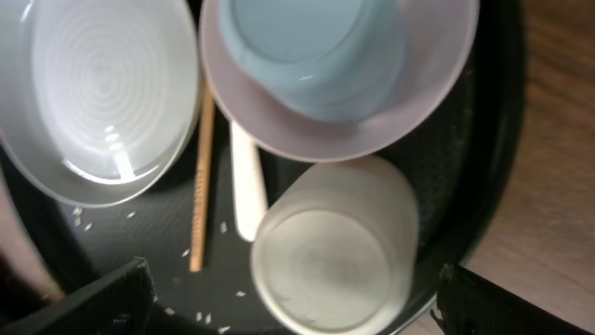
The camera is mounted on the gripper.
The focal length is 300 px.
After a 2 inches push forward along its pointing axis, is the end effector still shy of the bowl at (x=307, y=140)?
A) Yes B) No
A) Yes
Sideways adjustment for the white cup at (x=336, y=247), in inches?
0.6 inches to the right
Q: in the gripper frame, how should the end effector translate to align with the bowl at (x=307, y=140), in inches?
0.2 inches to the right and 0.7 inches up
